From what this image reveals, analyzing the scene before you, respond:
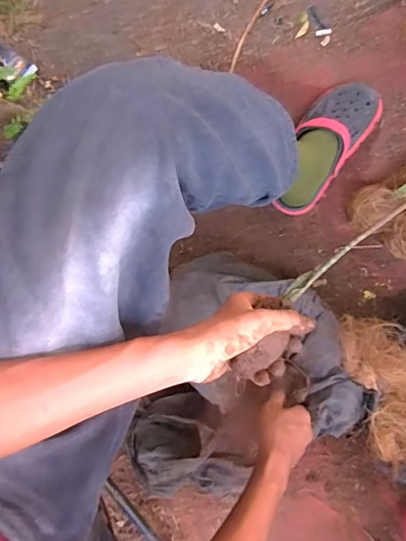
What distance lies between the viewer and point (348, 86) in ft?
2.404

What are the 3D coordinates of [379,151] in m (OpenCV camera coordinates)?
(0.311, -0.210, 0.767)

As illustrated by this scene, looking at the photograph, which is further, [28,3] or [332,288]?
[28,3]

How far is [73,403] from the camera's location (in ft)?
1.322

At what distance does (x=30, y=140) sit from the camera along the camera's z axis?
14.15 inches

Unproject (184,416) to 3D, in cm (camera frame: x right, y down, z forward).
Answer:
(-2.2, 20.6, 68.0)

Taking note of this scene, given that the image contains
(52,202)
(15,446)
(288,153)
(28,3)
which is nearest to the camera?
(52,202)

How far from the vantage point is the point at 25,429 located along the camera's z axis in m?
0.390

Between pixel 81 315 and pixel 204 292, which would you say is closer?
pixel 81 315

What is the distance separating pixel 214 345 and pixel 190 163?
167mm

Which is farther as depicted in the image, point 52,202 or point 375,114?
point 375,114

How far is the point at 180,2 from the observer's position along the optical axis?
85.1 centimetres

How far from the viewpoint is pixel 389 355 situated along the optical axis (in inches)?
23.34

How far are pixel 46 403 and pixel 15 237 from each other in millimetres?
134

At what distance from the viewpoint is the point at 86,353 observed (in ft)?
1.359

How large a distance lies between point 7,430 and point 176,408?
32.7 centimetres

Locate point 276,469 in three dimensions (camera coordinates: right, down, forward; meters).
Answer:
(0.082, 0.214, 0.509)

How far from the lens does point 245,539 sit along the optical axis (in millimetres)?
433

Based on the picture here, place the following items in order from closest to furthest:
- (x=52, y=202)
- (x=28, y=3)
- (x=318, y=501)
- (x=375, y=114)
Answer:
(x=52, y=202) → (x=318, y=501) → (x=375, y=114) → (x=28, y=3)

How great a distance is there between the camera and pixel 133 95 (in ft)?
1.113

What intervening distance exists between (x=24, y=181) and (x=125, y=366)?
0.173 m

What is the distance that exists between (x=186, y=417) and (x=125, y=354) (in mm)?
300

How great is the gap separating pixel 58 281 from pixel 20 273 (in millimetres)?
30
